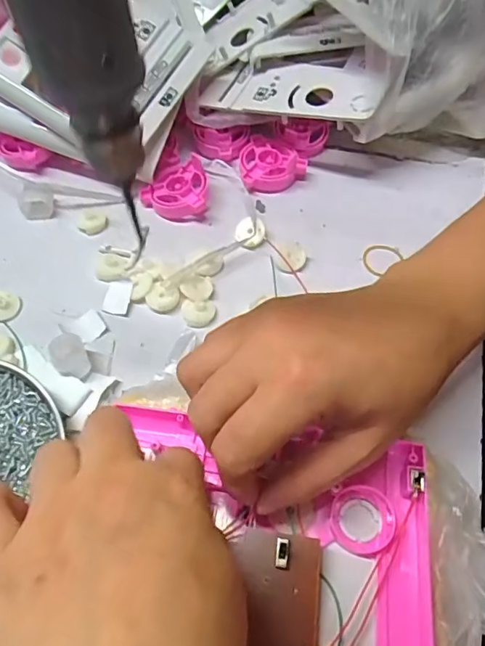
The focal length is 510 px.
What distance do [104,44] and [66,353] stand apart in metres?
0.216

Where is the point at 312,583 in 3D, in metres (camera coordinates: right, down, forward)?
(0.032, 0.118, 0.231)

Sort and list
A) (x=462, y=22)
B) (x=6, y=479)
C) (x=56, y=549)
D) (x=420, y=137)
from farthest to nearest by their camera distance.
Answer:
(x=420, y=137) > (x=462, y=22) > (x=6, y=479) > (x=56, y=549)

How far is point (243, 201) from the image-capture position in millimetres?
408

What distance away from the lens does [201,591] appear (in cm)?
15.3

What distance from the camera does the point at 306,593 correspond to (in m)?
0.228

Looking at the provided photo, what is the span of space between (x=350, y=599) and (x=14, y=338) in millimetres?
257

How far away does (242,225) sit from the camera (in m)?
0.391

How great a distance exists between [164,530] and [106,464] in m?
0.039

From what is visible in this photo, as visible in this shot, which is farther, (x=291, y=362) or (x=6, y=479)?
(x=6, y=479)

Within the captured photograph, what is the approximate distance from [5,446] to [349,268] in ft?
0.842

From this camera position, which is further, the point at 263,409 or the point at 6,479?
the point at 6,479

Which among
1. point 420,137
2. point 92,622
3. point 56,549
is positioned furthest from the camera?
point 420,137

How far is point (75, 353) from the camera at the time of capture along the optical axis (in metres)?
0.329

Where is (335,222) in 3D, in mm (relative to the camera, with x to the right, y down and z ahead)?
(73, -79, 401)

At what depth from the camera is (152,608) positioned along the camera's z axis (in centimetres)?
14.4

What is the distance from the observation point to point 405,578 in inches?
9.21

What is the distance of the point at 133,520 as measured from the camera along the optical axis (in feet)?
0.548

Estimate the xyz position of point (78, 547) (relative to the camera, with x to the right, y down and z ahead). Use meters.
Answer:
(-0.052, 0.072, 0.162)

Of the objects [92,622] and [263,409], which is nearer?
[92,622]

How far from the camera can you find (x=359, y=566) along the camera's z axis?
0.799 feet

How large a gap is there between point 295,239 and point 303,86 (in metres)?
0.122

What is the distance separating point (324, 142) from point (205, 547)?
1.202 feet
